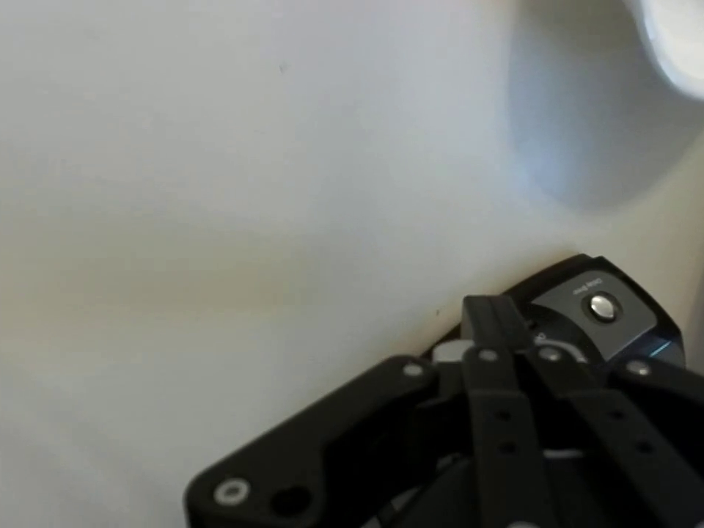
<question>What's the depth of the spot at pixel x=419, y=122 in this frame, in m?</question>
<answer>0.161 meters.</answer>
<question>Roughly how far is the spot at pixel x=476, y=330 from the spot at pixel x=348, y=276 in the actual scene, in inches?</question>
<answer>They're about 2.0 inches apart.</answer>
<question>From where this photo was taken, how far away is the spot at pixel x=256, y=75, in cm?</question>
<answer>Approximately 13.3 centimeters.</answer>
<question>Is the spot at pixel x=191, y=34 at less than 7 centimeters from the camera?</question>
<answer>No</answer>
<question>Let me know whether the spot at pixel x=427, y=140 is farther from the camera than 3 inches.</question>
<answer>Yes</answer>
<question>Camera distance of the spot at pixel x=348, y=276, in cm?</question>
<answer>Close to 17.8 centimeters.</answer>
